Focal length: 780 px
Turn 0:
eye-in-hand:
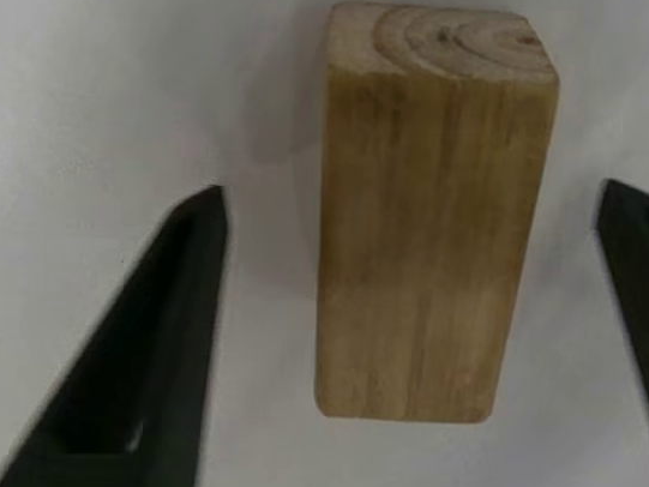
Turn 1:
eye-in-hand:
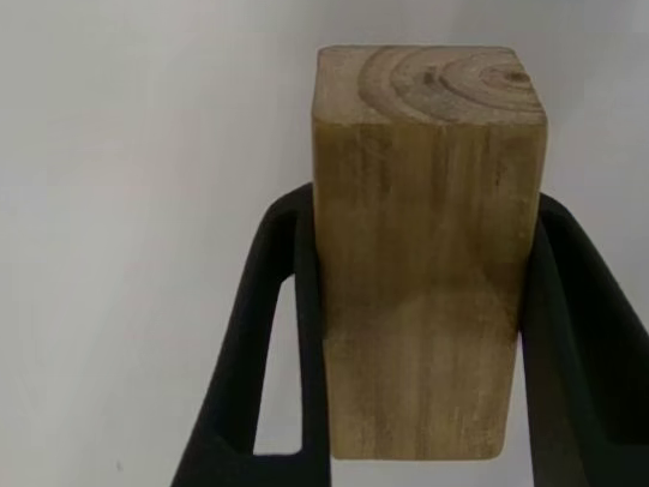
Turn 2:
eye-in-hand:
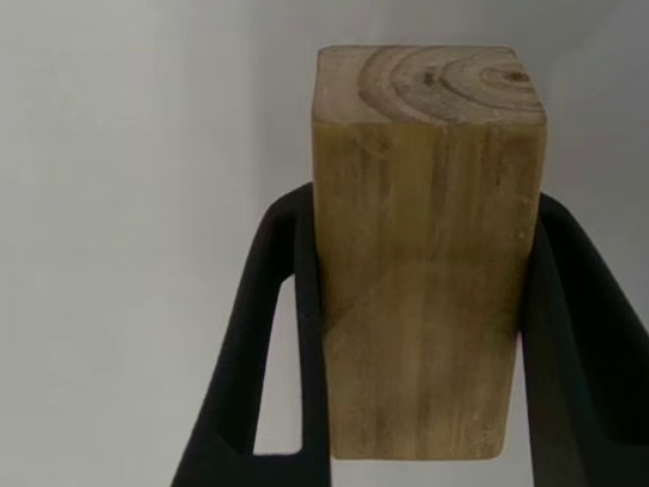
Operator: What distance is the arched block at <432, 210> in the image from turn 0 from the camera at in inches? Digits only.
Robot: 4.1
